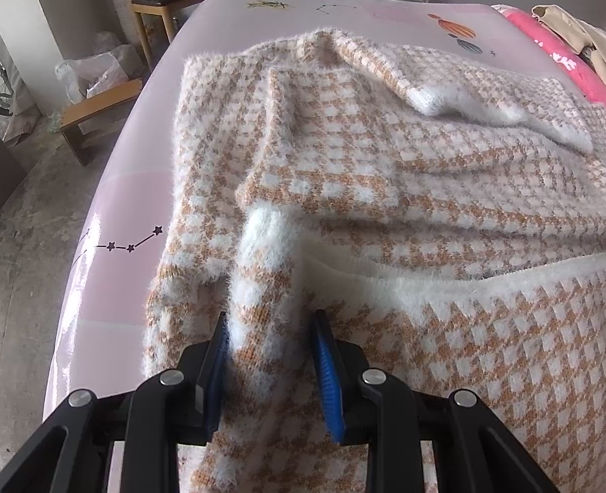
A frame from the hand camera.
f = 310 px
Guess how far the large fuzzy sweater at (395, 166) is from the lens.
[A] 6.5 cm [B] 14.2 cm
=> B
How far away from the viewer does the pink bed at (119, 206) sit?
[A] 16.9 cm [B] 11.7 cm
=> A
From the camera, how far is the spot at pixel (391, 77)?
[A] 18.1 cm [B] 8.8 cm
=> A
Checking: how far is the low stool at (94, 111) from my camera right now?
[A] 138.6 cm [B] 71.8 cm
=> B
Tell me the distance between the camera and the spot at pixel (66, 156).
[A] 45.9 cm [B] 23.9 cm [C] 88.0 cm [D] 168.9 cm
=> C
